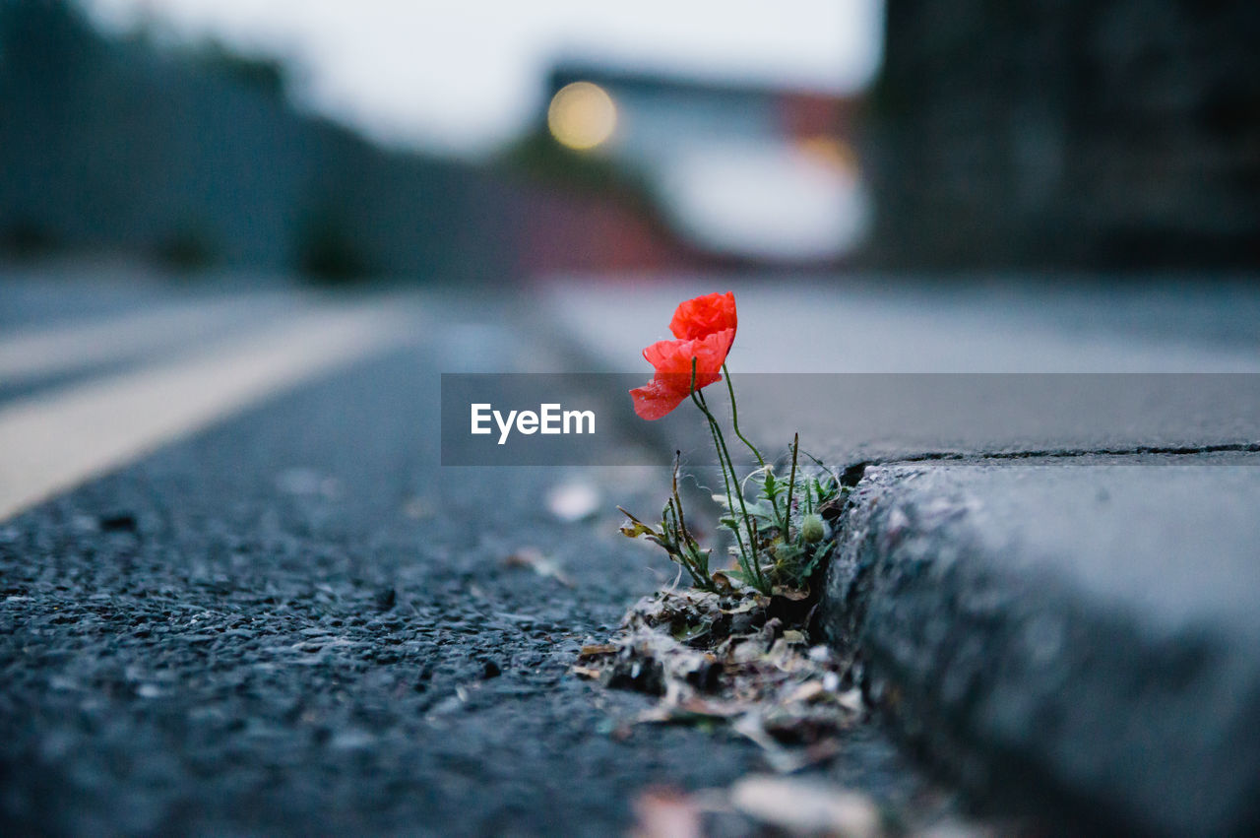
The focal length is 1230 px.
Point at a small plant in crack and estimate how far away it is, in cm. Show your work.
Location: (747, 516)
Edge pixels: (674, 314), (780, 589)
Apparent size = sqrt((780 - 674)^2 + (589 - 314)^2) = 295 px
True size: about 11.4 cm
Depth = focal length * true size / apparent size = 1230 * 11.4 / 295 = 47.5 cm
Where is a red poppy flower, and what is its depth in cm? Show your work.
Location: (679, 370)
Edge pixels: (634, 409), (733, 329)
Apparent size = sqrt((733 - 634)^2 + (409 - 329)^2) = 127 px
True size: about 4.7 cm
Depth = focal length * true size / apparent size = 1230 * 4.7 / 127 = 45.5 cm
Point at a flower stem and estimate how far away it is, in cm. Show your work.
Location: (738, 491)
Edge pixels: (693, 358), (764, 593)
Apparent size = sqrt((764 - 693)^2 + (593 - 358)^2) = 245 px
True size: about 9.6 cm
Depth = focal length * true size / apparent size = 1230 * 9.6 / 245 = 48.2 cm
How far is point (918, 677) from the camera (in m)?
0.38
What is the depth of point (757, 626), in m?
0.47
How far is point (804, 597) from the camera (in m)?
0.46
